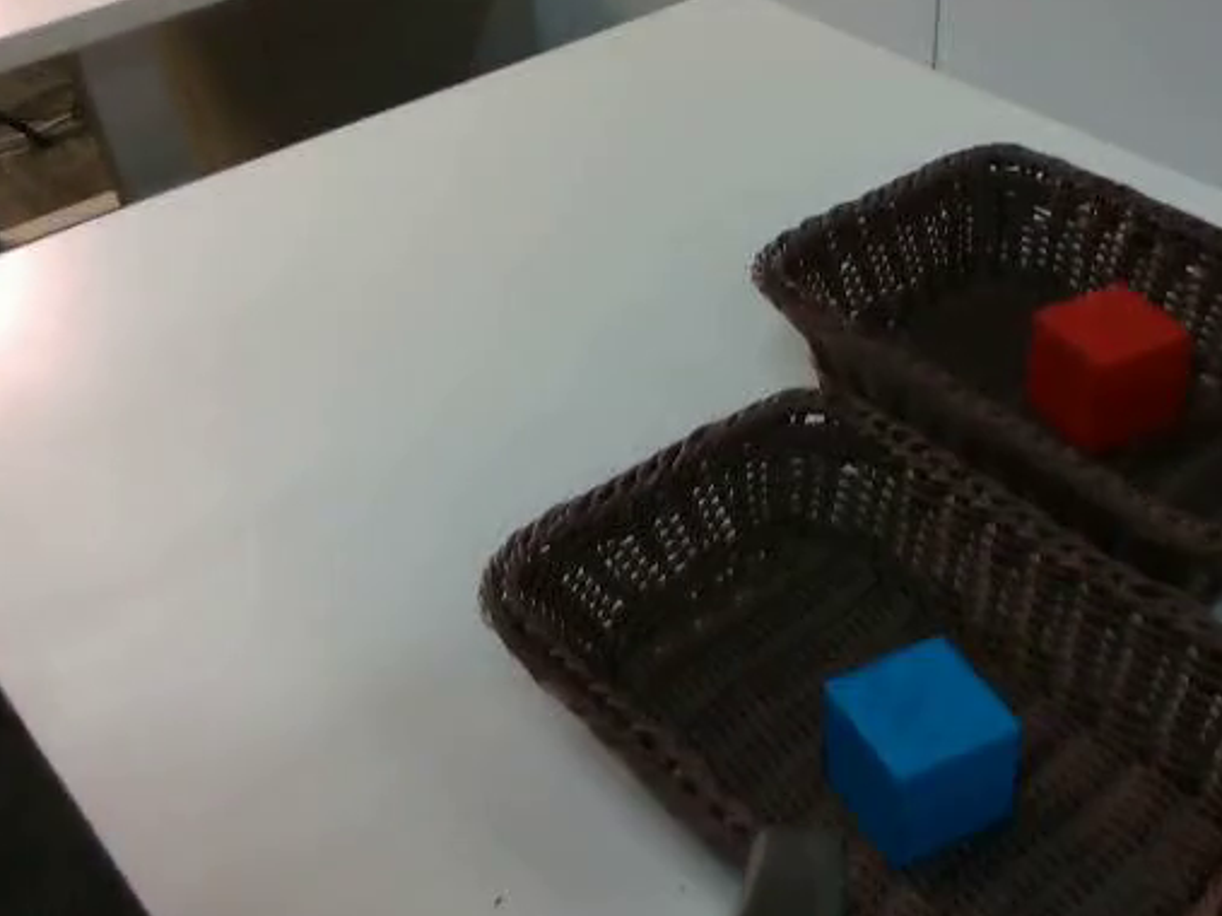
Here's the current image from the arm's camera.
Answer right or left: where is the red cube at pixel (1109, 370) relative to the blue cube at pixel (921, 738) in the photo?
right
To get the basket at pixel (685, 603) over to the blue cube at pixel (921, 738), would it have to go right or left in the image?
right
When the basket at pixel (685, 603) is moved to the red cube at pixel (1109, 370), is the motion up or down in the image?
up
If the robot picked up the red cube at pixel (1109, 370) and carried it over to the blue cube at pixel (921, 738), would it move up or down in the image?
down
